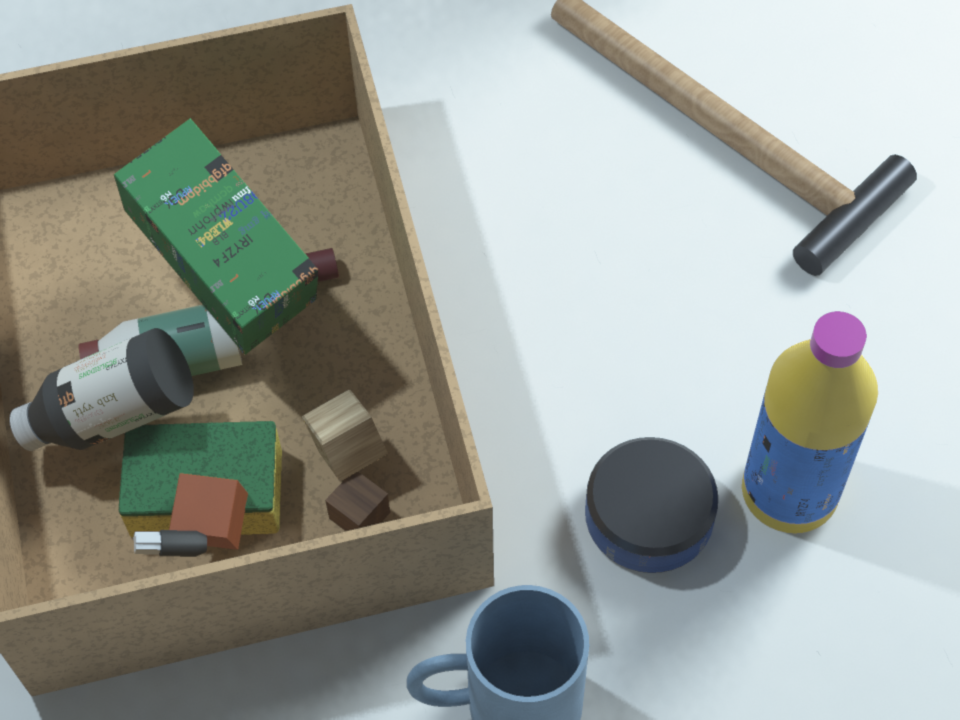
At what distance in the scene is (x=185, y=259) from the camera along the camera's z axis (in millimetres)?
1104

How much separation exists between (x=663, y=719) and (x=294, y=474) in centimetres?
29.2

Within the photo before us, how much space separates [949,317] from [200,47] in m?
0.556

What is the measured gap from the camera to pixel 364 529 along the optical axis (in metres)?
1.018

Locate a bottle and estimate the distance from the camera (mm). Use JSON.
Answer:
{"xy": [106, 394], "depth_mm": 1099}

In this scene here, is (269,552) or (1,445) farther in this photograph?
(1,445)

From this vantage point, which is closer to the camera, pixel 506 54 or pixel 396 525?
pixel 396 525

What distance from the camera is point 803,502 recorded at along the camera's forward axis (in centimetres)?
110.2

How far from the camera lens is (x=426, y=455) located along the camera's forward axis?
1172 mm

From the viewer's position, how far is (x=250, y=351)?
1215mm

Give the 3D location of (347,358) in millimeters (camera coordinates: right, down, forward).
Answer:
(-92, -1, 1211)

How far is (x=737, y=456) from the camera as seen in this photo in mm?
1172

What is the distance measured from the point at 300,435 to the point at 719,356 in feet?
0.965

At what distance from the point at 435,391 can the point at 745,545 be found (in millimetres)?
229

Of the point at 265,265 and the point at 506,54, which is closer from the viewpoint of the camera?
the point at 265,265

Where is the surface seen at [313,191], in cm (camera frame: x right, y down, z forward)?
(-12.2, -12.4, 128.3)

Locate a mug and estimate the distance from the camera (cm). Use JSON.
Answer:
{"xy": [515, 659], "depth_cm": 109.8}

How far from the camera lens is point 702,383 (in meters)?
1.200

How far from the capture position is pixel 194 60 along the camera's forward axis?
1220 mm
